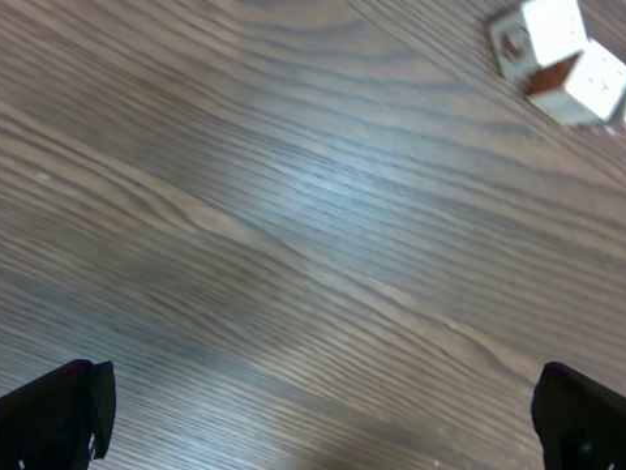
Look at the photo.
(1) What is the distance between the camera and the spot at (548,103)? [inches] Number only.
Solution: 9.3
(2) how far away is the spot at (224,315) from the camera in this shot
[inches] Number only.
Solution: 8.8
(3) In this picture, how far from the camera is the spot at (334,144)? [inches] Number only.
Solution: 8.9
(4) Would the spot at (488,264) be more than 20 inches from the camera in this shot?
Solution: No.
(5) Distance of the spot at (548,103) relative to the spot at (425,337)? [inches] Number only.
Solution: 5.9
(6) Give the depth of the spot at (425,337) relative to the camera. [inches] Number only.
Solution: 9.9
